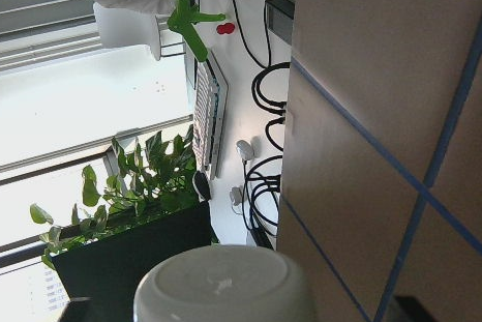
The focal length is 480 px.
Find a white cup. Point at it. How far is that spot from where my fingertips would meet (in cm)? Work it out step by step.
Where the fingertips would meet: at (238, 307), depth ≈ 16.0 cm
White cup: at (224, 313), depth ≈ 13.6 cm
Forward = object depth − fingertip depth = 13.6 − 16.0 = -2.4 cm
Right of the fingertips ≈ -0.6 cm
Down from the fingertips ≈ -0.7 cm
Straight-line distance = √(forward² + right² + down²) = √((-2.4)² + (-0.6)² + (-0.7)²) = 2.6 cm
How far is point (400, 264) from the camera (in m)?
0.480
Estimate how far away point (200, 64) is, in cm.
115.5
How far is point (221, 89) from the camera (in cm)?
108.3
